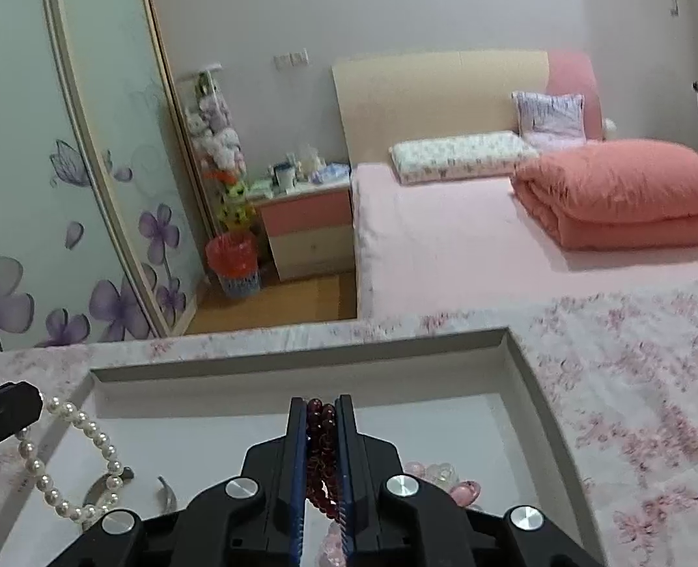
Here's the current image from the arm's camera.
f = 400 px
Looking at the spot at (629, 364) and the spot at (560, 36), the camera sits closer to the spot at (629, 364).
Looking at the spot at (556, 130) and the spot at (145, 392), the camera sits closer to the spot at (145, 392).
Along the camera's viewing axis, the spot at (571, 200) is 93.4 centimetres out.
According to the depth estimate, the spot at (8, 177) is 85.1 centimetres from the camera.
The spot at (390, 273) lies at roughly 106.5 centimetres from the camera.
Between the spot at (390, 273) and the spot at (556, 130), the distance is 143.8 centimetres.
